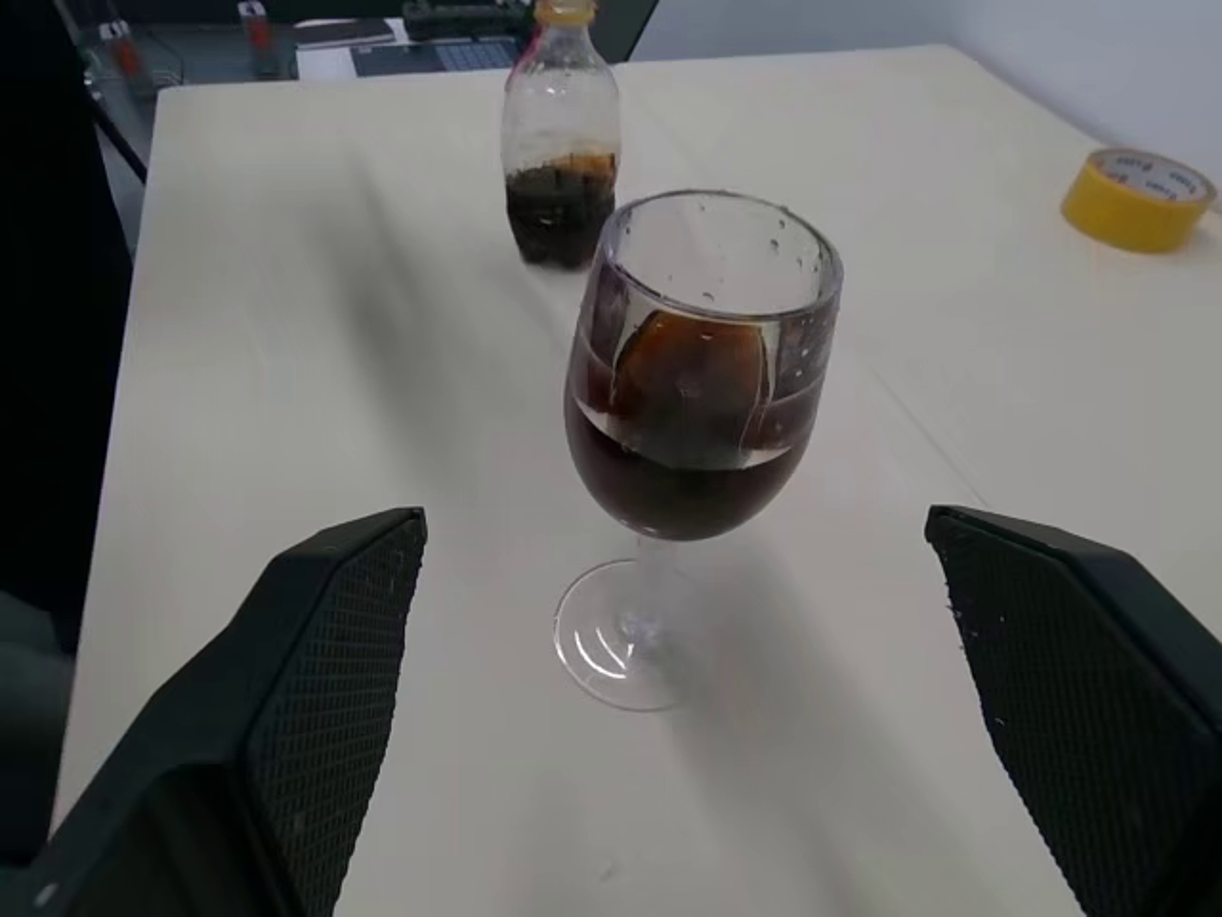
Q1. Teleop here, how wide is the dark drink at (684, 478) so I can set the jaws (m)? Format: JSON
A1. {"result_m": 0.063}

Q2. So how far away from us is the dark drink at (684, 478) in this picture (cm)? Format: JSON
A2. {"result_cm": 18.7}

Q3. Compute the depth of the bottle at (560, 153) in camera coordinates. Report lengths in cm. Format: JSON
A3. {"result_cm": 40.7}

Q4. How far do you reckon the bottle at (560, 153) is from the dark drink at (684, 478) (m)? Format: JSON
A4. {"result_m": 0.281}

